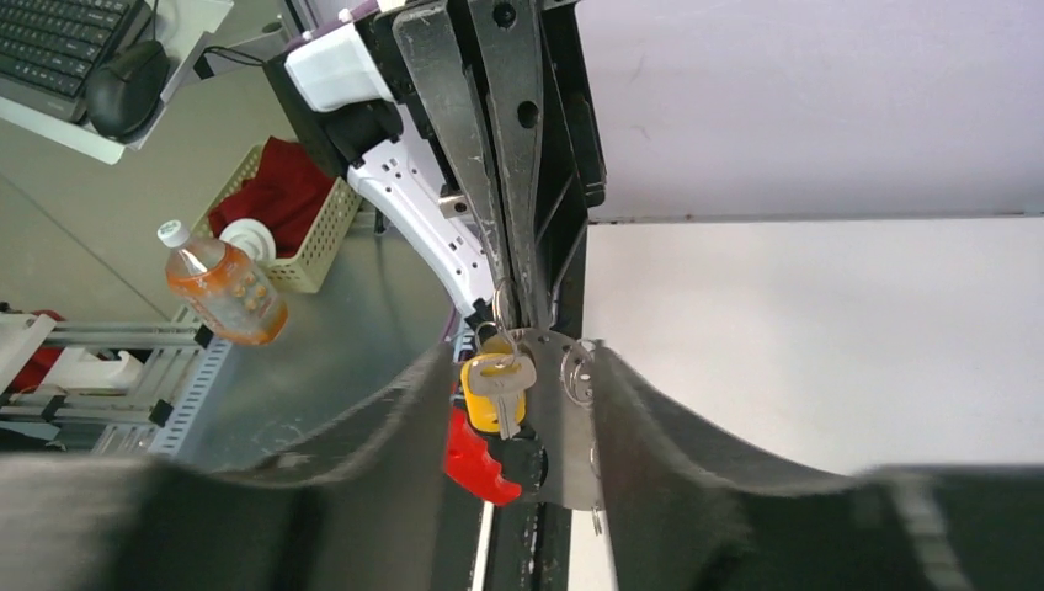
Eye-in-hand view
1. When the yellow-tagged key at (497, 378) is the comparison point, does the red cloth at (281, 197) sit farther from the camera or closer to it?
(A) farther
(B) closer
A
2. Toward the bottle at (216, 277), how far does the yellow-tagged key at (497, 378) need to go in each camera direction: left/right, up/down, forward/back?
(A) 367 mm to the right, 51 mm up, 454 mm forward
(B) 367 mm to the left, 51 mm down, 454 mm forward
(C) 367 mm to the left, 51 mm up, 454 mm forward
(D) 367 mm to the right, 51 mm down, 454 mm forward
C
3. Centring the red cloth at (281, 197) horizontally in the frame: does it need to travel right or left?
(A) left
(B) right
B
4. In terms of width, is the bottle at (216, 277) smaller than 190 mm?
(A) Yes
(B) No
A
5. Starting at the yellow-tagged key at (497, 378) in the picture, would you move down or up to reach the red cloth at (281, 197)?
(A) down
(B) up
B
